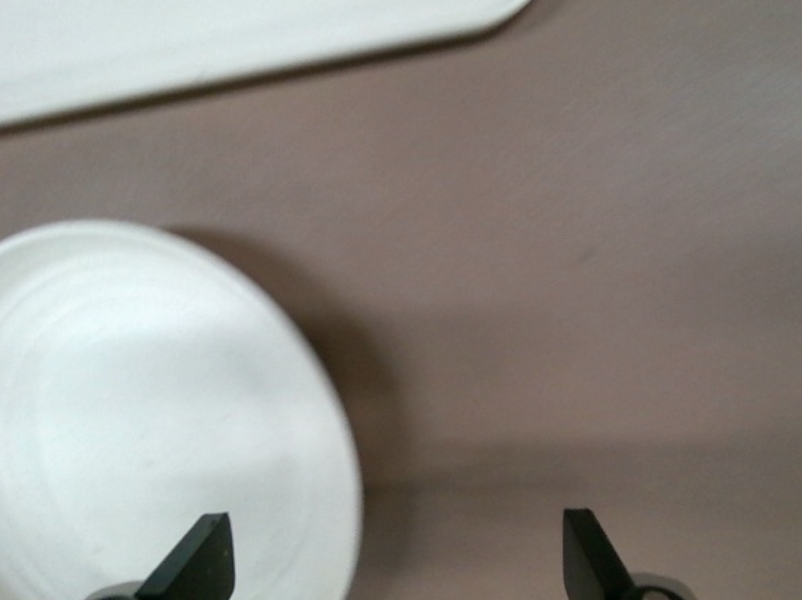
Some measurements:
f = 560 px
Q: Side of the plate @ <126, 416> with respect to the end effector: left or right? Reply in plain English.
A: left
